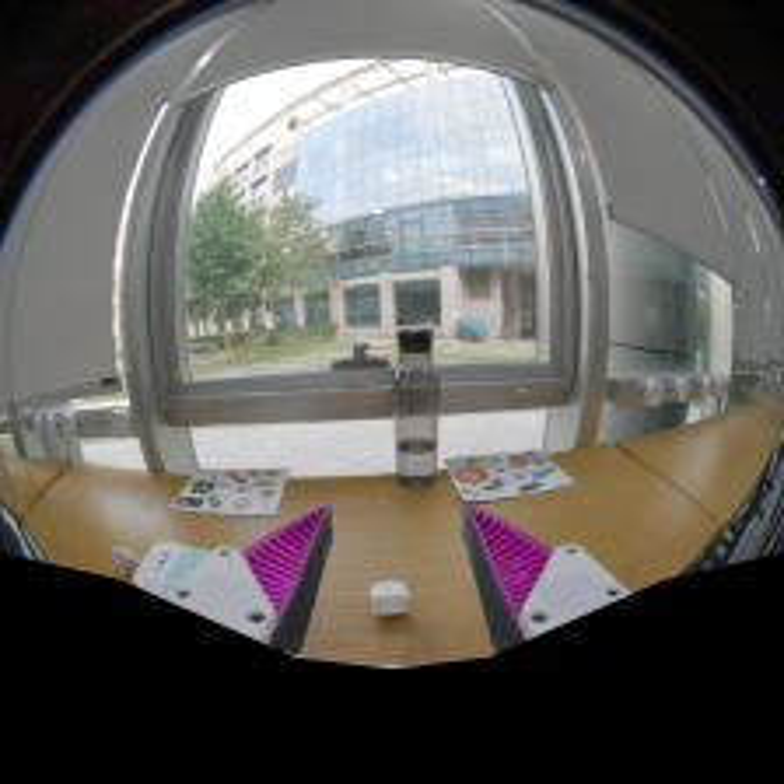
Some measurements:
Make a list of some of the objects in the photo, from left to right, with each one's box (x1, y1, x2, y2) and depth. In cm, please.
1. white sticker sheet: [172, 469, 290, 514], 45.7 cm
2. clear water bottle: [392, 329, 441, 486], 45.7 cm
3. white sticker sheet: [444, 452, 574, 500], 50.0 cm
4. white power strip: [518, 542, 630, 640], 6.8 cm

